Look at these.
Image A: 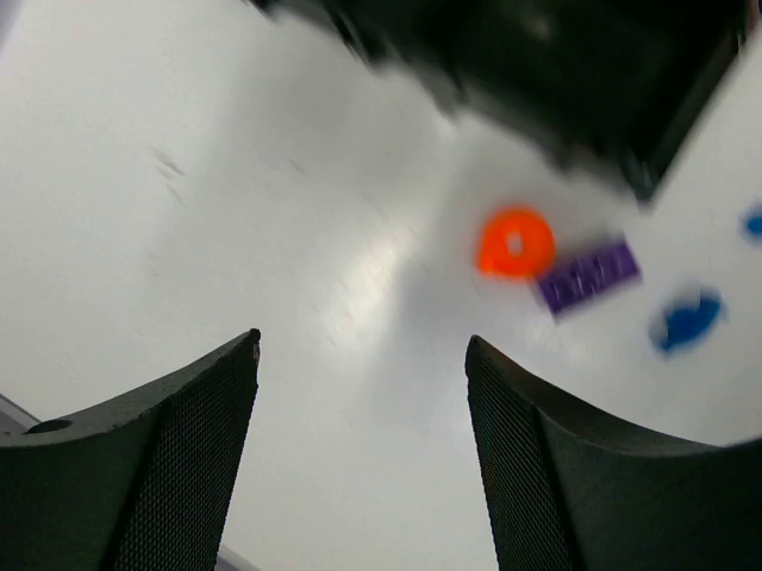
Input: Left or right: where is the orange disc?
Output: right
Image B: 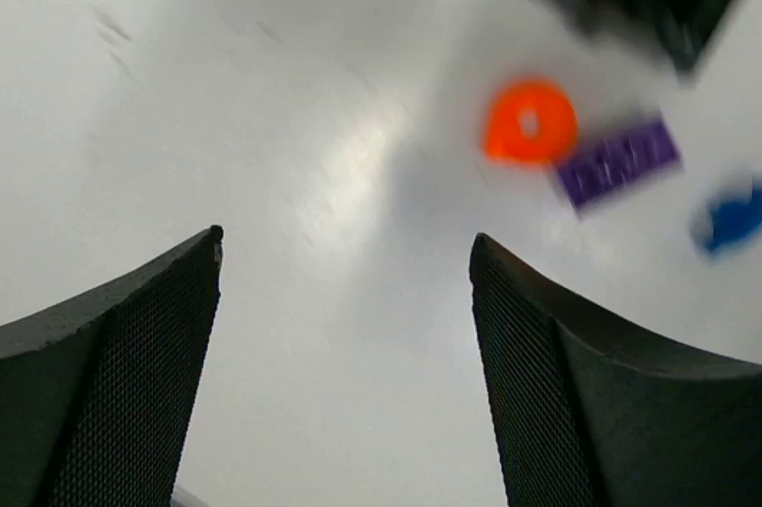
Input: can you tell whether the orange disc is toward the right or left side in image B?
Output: right
